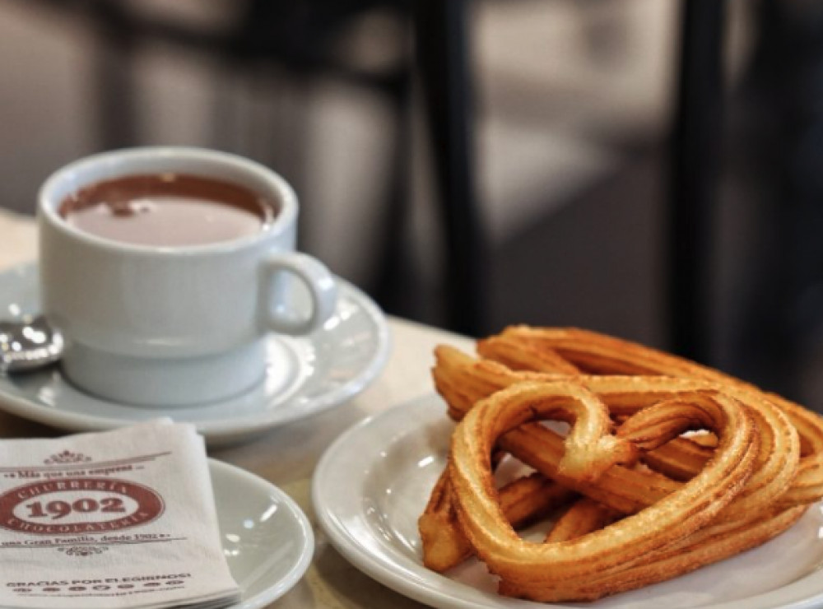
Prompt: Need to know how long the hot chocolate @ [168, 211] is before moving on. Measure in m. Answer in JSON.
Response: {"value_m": 0.072}

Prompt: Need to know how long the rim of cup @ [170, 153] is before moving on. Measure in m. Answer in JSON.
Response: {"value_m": 0.088}

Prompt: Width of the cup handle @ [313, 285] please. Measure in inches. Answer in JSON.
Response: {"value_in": 1.0}

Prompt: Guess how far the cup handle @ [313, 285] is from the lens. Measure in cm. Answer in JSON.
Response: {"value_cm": 65.9}

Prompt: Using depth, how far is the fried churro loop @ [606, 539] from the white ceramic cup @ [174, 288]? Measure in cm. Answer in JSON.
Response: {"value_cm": 18.0}

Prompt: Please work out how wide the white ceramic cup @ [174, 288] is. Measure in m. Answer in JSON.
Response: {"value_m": 0.083}

